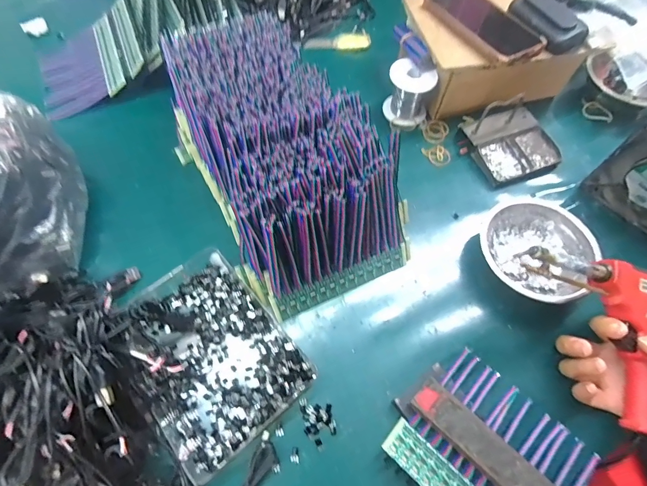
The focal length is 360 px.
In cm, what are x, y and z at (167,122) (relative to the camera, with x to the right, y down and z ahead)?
(-22.1, -17.0, 50.4)

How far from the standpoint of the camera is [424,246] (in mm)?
443

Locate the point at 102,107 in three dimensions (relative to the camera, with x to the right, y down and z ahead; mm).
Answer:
(-314, -192, 506)

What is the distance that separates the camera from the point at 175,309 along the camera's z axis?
15.33 inches

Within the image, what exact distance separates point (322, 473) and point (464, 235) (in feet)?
0.982

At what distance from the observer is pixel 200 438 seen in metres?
0.335

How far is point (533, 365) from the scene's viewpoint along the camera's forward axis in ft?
1.239

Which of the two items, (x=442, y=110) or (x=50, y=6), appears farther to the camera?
(x=50, y=6)

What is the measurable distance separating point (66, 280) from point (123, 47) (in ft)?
1.193

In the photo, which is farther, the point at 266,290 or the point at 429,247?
the point at 429,247

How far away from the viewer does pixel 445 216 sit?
465 mm

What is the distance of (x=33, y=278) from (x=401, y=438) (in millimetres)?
404

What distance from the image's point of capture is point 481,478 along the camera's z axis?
0.317m

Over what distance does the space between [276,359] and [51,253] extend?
26.3 cm

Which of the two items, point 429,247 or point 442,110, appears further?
point 442,110

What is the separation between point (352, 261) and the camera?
0.392 meters

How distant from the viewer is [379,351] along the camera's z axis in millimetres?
383

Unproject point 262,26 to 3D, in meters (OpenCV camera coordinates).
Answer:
(-0.078, -0.277, 0.457)

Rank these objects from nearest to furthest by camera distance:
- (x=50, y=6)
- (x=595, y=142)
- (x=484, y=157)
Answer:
1. (x=484, y=157)
2. (x=595, y=142)
3. (x=50, y=6)

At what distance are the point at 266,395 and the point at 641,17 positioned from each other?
2.419ft

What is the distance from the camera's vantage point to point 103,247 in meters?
0.443

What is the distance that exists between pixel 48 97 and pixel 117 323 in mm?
422

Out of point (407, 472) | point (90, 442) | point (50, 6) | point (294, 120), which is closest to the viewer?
point (90, 442)
